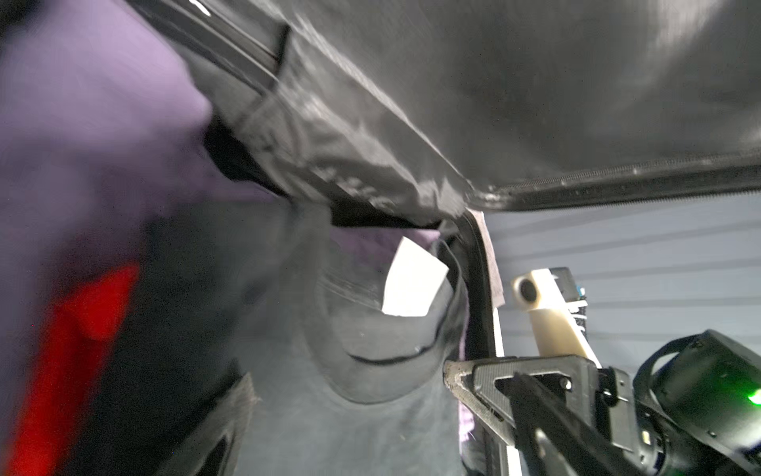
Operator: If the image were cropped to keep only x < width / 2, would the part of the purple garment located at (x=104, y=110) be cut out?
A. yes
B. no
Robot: B.
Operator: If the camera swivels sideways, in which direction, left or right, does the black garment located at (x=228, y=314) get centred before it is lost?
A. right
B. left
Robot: B.
